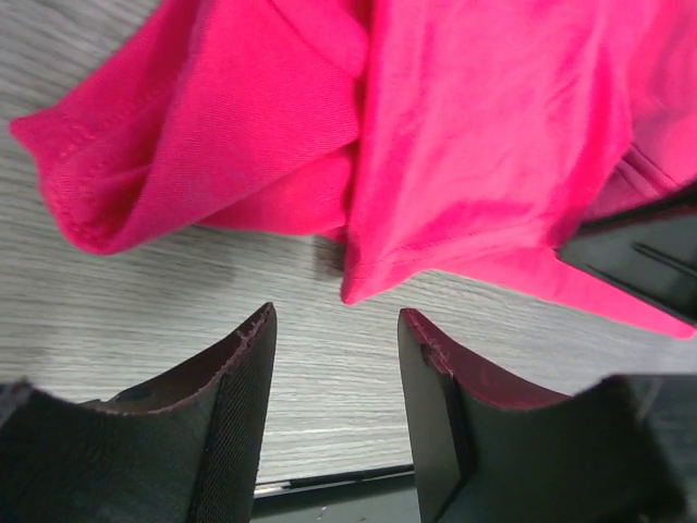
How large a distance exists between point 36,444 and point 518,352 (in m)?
0.308

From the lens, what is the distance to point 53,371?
0.449 ft

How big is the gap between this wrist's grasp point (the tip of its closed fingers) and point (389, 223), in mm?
40

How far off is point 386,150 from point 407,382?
3.06 inches

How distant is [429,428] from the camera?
0.098m

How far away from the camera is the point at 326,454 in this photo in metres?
0.226

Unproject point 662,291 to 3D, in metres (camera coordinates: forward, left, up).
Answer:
(0.223, -0.165, -0.014)

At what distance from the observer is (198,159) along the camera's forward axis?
0.108m

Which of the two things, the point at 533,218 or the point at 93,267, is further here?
the point at 533,218

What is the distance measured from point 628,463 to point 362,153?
123 millimetres

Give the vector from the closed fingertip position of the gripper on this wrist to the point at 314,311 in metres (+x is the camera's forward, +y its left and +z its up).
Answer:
(0.039, 0.012, -0.002)

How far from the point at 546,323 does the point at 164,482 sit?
304 millimetres

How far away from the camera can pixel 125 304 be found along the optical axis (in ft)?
0.468

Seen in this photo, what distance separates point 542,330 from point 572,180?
130mm

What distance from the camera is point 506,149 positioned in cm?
19.1

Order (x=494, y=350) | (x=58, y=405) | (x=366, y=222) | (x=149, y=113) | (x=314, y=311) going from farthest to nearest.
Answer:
(x=494, y=350) > (x=314, y=311) > (x=366, y=222) > (x=149, y=113) > (x=58, y=405)

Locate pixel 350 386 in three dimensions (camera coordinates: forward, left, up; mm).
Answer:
(217, 0, -62)

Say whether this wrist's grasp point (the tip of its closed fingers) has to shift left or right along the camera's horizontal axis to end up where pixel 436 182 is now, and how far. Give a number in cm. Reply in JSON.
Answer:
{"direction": "right", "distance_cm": 3.8}

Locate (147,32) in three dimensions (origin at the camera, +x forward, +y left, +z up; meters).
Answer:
(0.117, 0.056, 0.064)

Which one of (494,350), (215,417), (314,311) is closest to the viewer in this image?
(215,417)

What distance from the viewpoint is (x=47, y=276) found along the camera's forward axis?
0.127 m

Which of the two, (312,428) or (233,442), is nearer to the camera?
(233,442)

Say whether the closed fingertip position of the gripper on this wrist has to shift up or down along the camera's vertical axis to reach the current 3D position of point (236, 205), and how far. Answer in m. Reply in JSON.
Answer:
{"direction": "up", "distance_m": 0.036}

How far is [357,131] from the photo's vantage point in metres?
0.140

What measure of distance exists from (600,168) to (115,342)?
0.238 metres

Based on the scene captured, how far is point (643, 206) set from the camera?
0.237m

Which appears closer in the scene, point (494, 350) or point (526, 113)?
point (526, 113)
